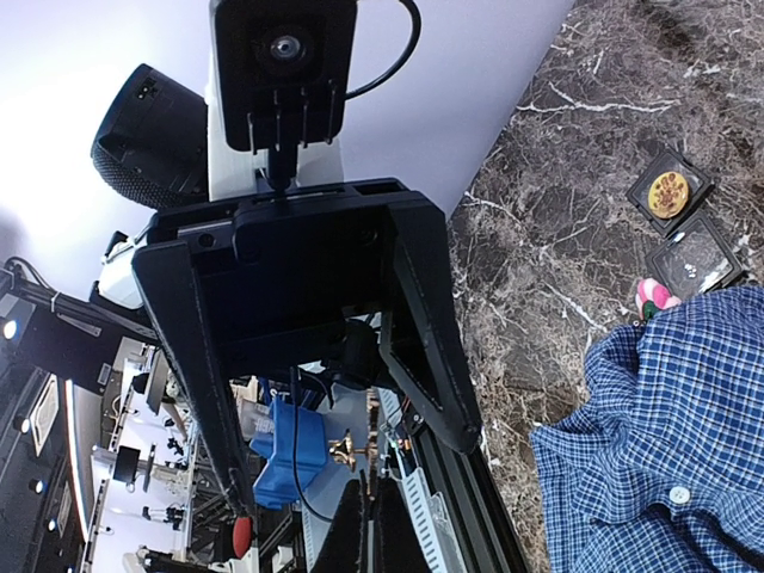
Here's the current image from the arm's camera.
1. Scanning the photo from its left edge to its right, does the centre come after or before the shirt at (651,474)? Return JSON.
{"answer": "before"}
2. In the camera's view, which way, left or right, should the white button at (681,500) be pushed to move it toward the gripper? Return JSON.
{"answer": "left"}
